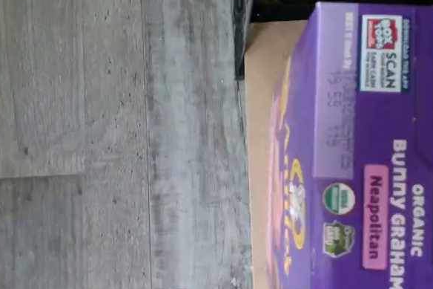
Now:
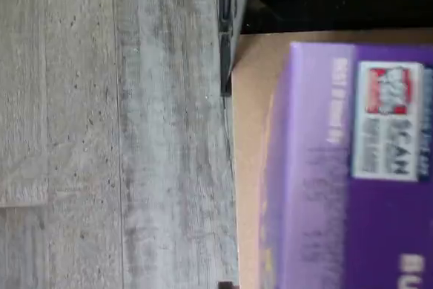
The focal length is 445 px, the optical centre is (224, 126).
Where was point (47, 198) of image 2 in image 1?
[84, 168]
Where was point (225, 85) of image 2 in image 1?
[238, 68]
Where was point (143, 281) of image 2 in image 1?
[167, 240]
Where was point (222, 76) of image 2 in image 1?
[235, 61]
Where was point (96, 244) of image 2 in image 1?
[126, 207]
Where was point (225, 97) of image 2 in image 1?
[238, 80]
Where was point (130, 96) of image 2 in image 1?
[155, 80]
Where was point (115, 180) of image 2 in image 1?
[142, 152]
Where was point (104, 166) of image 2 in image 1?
[133, 140]
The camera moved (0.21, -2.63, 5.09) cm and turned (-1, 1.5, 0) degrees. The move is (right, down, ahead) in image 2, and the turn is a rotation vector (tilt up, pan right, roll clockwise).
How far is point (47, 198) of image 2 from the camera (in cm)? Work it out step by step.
Match in image 1: (84, 168)
Lens distortion: small
With the camera's turn undone = (84, 168) rotated by (1, -1.5, 0) degrees = (71, 161)
Disparity in y = 161 − 198 = -37 px
Pixels from centre = 161 − 126 = 35 px
Depth = (focal length × move down − pixels from centre × move ahead) ÷ disparity = (445 × (-2.63) − 35 × 5.09) ÷ (-37) = (-1170.35 − 178.15) ÷ (-37) = -1348.5 ÷ (-37) = 36.4 cm
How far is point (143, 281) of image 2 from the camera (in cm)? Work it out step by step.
Match in image 1: (167, 240)
Lens distortion: small
With the camera's turn undone = (167, 240) rotated by (1, -1.5, 0) degrees = (155, 232)
Disparity in y = 232 − 281 = -49 px
Pixels from centre = 232 − 126 = 106 px
Depth = (focal length × move down − pixels from centre × move ahead) ÷ disparity = (445 × (-2.63) − 106 × 5.09) ÷ (-49) = (-1170.35 − 539.54) ÷ (-49) = -1709.89 ÷ (-49) = 34.9 cm
